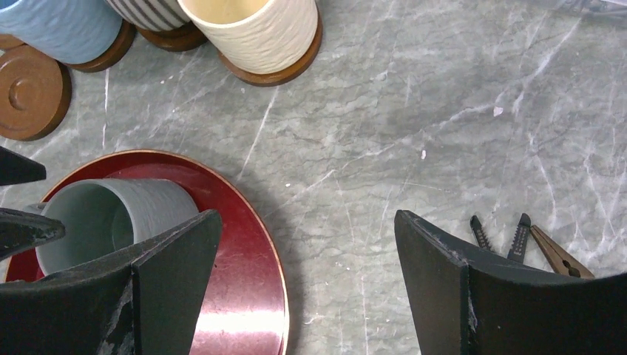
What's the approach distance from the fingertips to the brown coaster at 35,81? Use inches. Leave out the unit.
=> 9.1
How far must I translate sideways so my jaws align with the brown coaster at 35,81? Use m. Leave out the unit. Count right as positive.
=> -0.318
